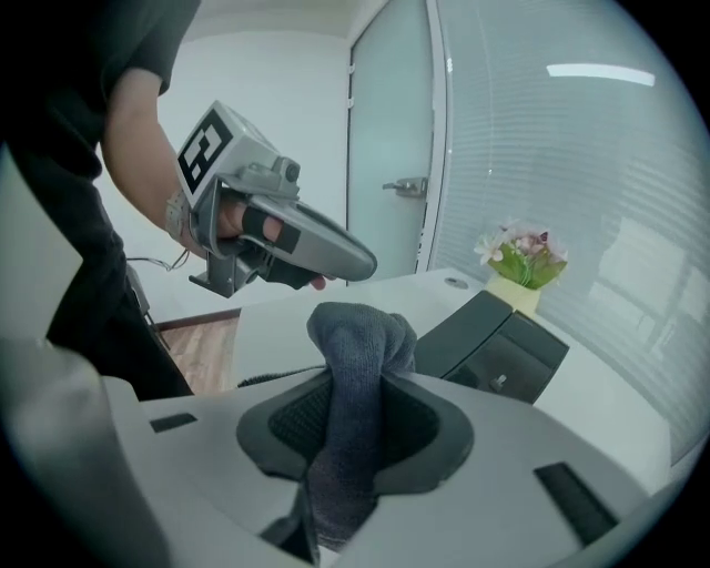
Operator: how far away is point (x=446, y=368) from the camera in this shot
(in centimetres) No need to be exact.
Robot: 13cm.
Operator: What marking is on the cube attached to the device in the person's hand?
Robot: It has a black and white square marker pattern on its side.
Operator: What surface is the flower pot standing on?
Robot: A white table
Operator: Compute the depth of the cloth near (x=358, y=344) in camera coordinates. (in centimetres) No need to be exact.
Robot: 10cm.
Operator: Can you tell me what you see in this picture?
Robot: My gripper is holding a dark grey piece of fabric above a white table with a black box and a pot of flowers on it, while a person in dark clothes holds a grey device nearby.
